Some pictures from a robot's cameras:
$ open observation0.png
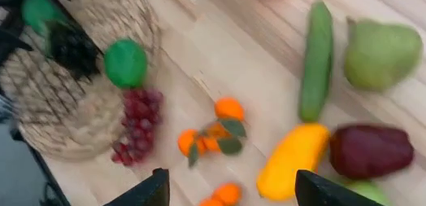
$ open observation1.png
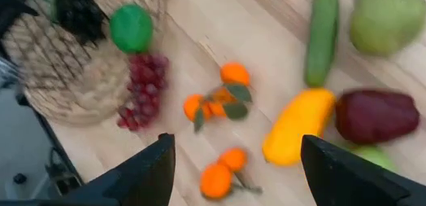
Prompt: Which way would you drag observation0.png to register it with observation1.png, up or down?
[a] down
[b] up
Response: b

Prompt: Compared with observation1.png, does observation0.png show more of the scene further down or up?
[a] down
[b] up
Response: b

